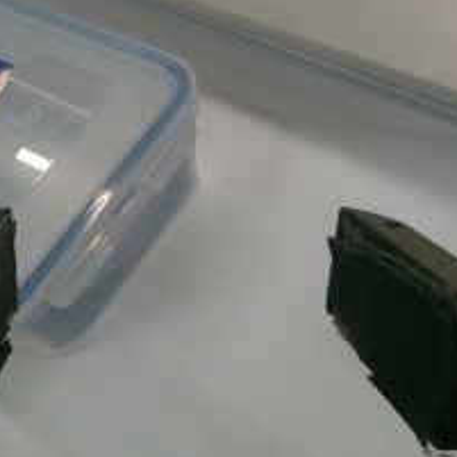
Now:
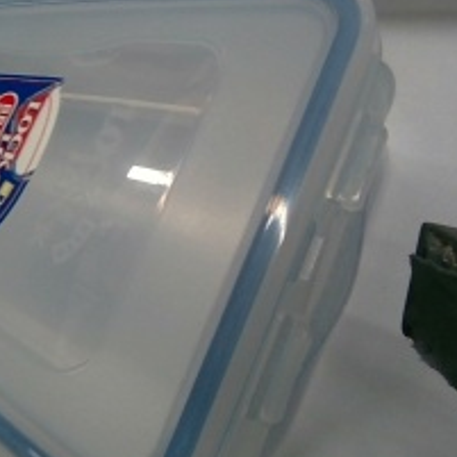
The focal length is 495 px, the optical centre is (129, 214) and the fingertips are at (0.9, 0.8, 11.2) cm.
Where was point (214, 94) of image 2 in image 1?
[103, 108]
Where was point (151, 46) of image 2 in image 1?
[74, 67]
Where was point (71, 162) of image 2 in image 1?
[5, 120]
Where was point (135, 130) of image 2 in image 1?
[49, 115]
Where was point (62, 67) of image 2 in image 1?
[13, 57]
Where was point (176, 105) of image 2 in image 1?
[78, 108]
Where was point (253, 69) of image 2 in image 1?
[127, 102]
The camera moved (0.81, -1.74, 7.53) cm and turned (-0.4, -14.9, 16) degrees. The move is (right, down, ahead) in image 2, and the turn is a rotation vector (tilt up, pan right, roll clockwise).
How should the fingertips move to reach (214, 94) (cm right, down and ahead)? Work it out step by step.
Match in image 1: (103, 108)
Lens distortion: small, but the parallax is too slight for a reliable depth
Estimated depth ≈ 11.0 cm
Right of the camera = (x - centre x) * depth / focal length = (214 - 129) * 11.0 / 495 = 1.9 cm
Down from the camera = (y - centre y) * depth / focal length = (94 - 214) * 11.0 / 495 = -2.7 cm
Offset = (right, down, depth) - fingertips = (1.9, -2.7, 11.0) - (0.9, 0.8, 11.2) = (1.0, -3.5, -0.2) cm
Between the fingers? no
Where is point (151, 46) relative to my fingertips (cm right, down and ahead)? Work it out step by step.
Match in image 1: (74, 67)
Lens distortion: small
With the camera's turn undone = (74, 67) rotated by (0.4, 14.9, -16) degrees = (163, 67)
Disparity in y = 67 - 46 = 21 px
Pixels from centre = 67 - 214 = -147 px
Depth = (focal length * move down - pixels from centre * move ahead) / disparity = (495 * (-1.74) - (-147) * 7.53) / 21 = (-861.3 - (-1106.91)) / 21 = 245.61 / 21 = 11.7 cm
Right of the camera = (x - centre x) * depth / focal length = (151 - 129) * 11.7 / 495 = 0.5 cm
Down from the camera = (y - centre y) * depth / focal length = (46 - 214) * 11.7 / 495 = -4.0 cm
Offset = (right, down, depth) - fingertips = (0.5, -4.0, 11.7) - (0.9, 0.8, 11.2) = (-0.4, -4.8, 0.5) cm
Between the fingers? no
